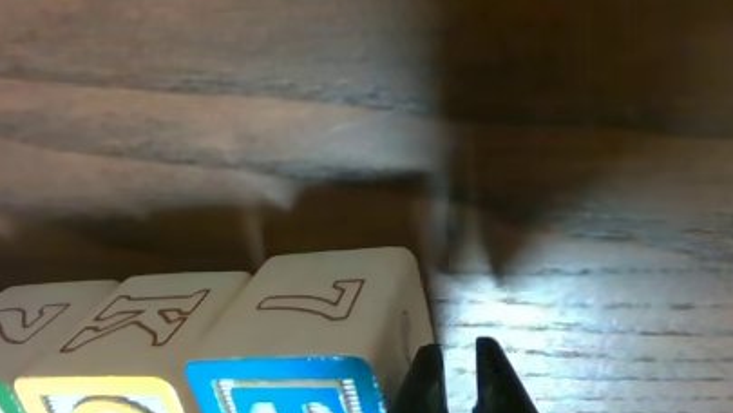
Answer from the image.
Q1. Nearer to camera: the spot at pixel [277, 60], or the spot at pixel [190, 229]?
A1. The spot at pixel [277, 60].

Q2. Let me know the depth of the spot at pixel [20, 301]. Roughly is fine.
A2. Roughly 130 millimeters.

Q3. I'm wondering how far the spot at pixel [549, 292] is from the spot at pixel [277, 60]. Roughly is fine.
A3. Roughly 62 millimeters.

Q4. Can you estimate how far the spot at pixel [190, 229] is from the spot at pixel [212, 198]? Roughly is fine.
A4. Roughly 9 millimeters.

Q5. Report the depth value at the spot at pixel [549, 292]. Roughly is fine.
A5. Roughly 104 millimeters.

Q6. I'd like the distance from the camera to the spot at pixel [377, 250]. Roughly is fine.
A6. Roughly 109 millimeters.

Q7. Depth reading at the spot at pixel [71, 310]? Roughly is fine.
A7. Roughly 121 millimeters.

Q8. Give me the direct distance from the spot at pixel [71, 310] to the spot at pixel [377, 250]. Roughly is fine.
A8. Roughly 60 millimeters.

